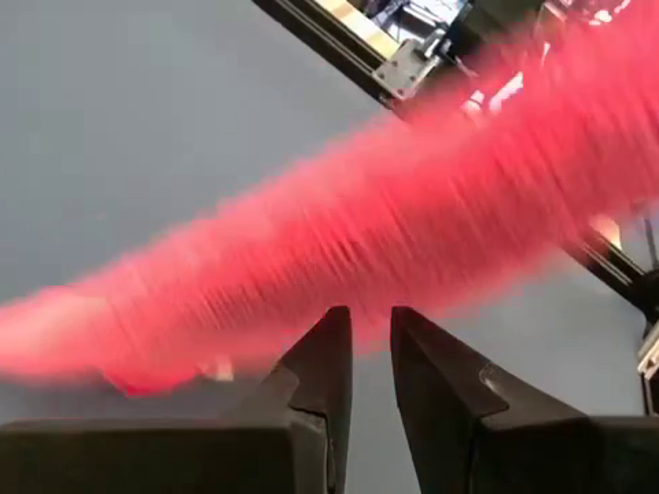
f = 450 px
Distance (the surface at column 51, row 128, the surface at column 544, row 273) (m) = 0.500
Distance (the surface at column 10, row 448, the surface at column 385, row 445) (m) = 0.298
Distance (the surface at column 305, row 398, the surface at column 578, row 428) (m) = 0.036
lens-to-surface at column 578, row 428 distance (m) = 0.038
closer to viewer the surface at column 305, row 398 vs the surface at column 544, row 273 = surface at column 305, row 398
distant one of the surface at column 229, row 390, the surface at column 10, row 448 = surface at column 229, row 390
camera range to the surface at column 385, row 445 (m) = 0.301
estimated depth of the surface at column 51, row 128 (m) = 0.322
